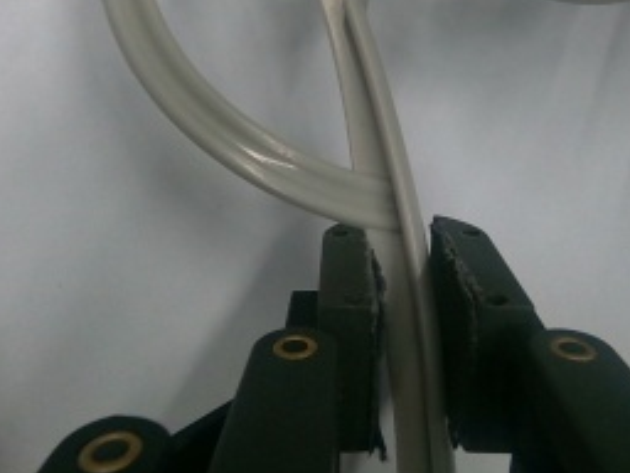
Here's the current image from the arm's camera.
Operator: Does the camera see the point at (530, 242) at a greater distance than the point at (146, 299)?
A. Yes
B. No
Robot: A. Yes
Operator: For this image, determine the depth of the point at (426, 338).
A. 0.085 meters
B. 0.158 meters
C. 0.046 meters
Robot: A. 0.085 meters
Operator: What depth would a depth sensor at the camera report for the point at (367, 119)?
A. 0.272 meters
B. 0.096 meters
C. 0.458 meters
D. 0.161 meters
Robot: B. 0.096 meters
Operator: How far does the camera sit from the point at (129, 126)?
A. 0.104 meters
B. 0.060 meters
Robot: A. 0.104 meters
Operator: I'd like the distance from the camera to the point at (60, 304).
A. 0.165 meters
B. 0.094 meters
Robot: B. 0.094 meters
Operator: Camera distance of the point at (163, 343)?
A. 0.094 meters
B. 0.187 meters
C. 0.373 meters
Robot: A. 0.094 meters
